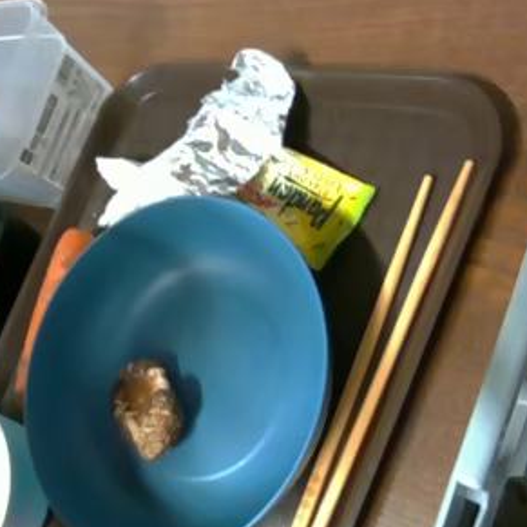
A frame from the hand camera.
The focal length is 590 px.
To pick up the brown food scrap located at (x=147, y=412), how wide is it across? Approximately 3.8 centimetres.
